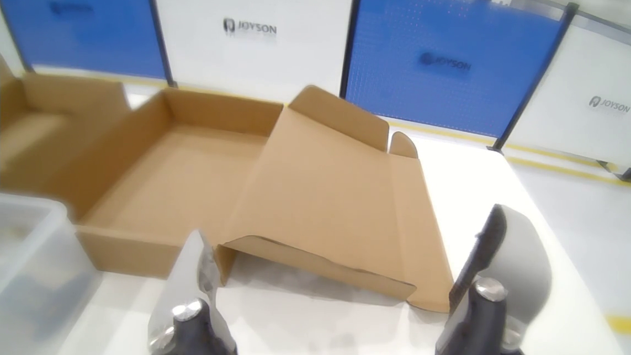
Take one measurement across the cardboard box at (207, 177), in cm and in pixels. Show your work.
Physical size ≈ 48.5 cm
Endpoints: (72, 161), (431, 205)
Size in pixels = √((431 − 72)² + (205 − 161)²) = 362 px
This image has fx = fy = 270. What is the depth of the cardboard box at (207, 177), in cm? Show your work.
Distance = focal length × physical size ÷ size in pixels = 270 × 48.5 ÷ 362 = 36.2 cm
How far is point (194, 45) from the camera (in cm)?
206.7
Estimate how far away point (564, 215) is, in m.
1.950
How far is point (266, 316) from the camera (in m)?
0.270
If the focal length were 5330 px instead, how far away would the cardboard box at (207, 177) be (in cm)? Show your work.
Distance = focal length × physical size ÷ size in pixels = 5330 × 48.5 ÷ 362 = 714.1 cm
